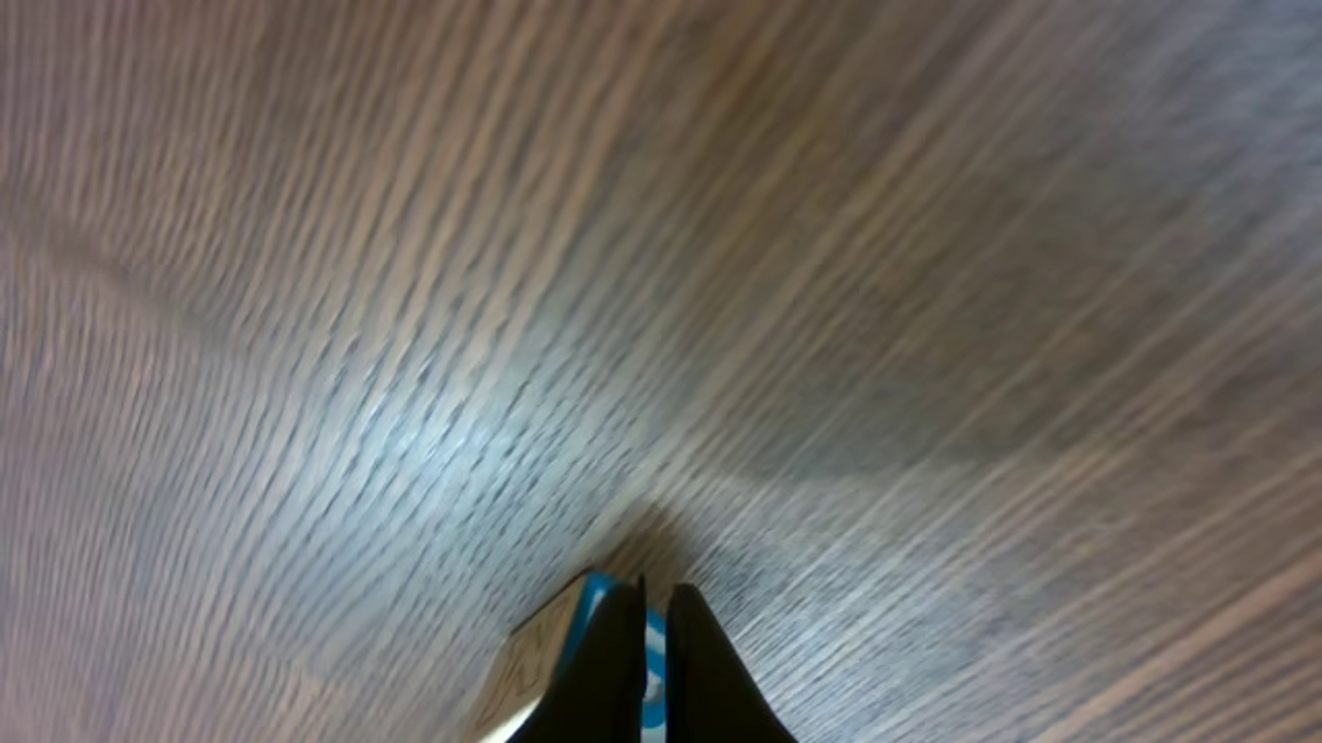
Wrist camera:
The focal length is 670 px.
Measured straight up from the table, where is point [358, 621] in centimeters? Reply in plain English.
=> Its height is 0.0 centimeters.
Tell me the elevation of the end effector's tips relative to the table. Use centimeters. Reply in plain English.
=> I'd estimate 2.6 centimeters.
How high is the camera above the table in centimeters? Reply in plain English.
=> It's 9.7 centimeters up.
